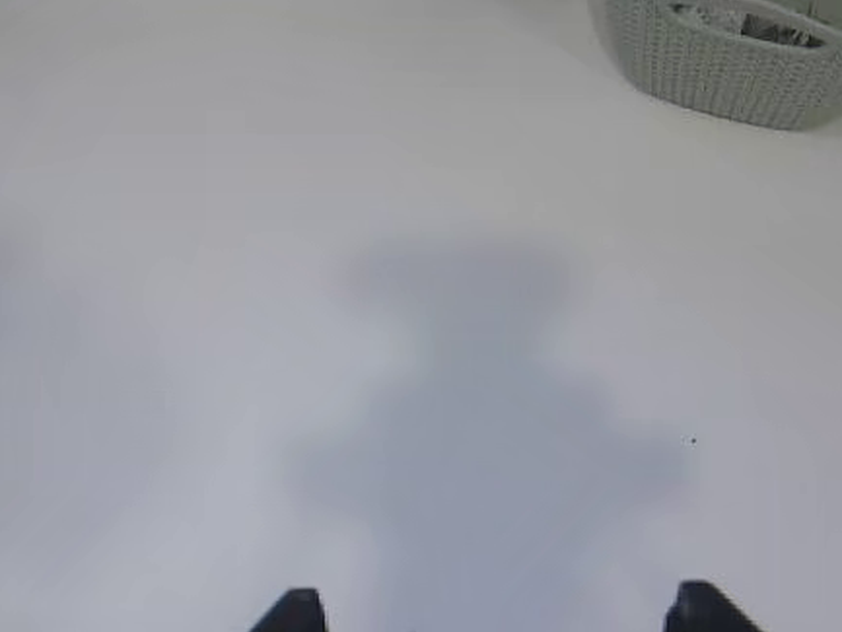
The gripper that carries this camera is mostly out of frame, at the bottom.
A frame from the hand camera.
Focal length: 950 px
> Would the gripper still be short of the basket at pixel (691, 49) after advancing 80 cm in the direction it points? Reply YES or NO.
NO
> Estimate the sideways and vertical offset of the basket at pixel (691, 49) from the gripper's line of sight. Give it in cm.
right: 9.8 cm, then up: 4.3 cm
